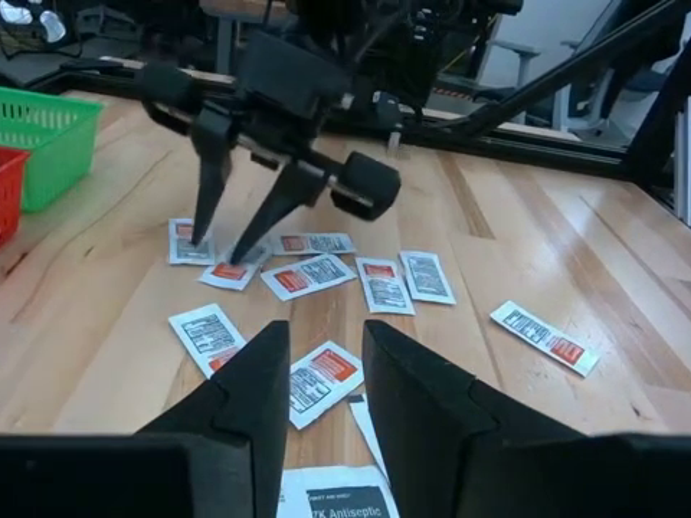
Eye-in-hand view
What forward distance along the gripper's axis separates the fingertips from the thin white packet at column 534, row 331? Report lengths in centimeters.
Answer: 17.2 cm
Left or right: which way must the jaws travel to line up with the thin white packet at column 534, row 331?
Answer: Right
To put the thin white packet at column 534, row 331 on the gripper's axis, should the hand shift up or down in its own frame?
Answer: Down
